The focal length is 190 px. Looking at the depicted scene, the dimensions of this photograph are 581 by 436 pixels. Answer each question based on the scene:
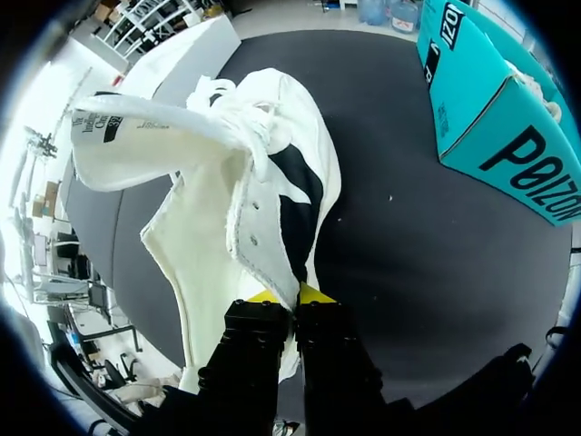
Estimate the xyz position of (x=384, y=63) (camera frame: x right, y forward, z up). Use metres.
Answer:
(0.150, 0.213, 0.247)

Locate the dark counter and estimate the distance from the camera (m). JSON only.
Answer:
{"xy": [408, 228], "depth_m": 0.178}

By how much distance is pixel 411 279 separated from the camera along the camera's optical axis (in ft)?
0.55

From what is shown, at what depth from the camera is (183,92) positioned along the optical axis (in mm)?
235

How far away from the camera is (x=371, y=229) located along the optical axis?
0.617ft

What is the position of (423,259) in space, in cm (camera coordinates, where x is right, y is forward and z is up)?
(14.2, 16.8, -4.9)

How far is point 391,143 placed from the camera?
19.5 cm

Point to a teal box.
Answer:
(490, 101)

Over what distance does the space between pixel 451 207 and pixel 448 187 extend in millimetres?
24

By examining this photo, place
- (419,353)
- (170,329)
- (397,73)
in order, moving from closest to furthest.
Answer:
(419,353), (397,73), (170,329)

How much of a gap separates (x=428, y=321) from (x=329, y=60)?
1.296 feet

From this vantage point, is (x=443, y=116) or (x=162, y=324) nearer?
(x=443, y=116)

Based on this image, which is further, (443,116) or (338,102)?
(338,102)

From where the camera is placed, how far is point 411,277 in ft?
0.55

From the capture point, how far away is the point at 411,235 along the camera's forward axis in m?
0.18

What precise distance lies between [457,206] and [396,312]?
142 millimetres

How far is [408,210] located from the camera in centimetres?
18.1

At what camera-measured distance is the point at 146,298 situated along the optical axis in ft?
0.83

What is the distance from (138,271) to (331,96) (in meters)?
0.44

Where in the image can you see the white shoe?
(237,209)
